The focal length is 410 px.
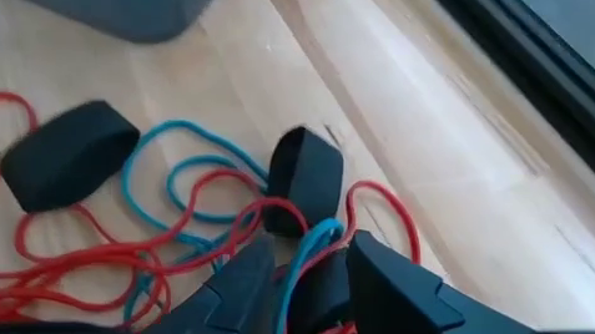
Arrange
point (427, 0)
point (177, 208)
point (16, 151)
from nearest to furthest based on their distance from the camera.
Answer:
point (16, 151), point (177, 208), point (427, 0)

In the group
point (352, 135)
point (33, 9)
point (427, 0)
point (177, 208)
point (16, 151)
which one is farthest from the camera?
point (427, 0)

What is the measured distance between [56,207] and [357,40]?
0.171m

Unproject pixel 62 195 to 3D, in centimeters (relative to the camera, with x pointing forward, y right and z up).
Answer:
(15.0, -9.0, -1.1)

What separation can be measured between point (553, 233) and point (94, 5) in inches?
9.42

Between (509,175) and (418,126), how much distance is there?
0.047 m

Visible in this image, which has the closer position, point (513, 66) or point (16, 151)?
point (16, 151)

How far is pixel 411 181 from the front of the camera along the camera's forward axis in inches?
7.30

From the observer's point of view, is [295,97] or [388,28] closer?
[295,97]

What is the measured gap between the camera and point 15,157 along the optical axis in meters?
0.138

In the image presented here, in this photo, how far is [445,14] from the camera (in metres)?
0.247

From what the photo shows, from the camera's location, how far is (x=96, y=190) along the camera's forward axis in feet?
0.544

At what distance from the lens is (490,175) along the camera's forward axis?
7.55 inches

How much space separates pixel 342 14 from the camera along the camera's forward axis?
23.8cm

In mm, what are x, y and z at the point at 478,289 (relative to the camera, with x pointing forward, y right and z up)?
(163, 72, -49)

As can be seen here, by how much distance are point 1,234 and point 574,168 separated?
0.835 ft

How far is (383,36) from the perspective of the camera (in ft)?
0.760

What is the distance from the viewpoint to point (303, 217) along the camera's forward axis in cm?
14.1

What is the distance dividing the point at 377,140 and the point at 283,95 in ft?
0.167

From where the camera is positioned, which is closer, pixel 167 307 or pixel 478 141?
pixel 167 307

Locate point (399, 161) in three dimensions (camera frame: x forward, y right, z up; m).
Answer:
(0.191, 0.047, 0.002)

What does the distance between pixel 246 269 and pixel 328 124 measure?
5.05 inches

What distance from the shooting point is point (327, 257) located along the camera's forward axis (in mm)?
136
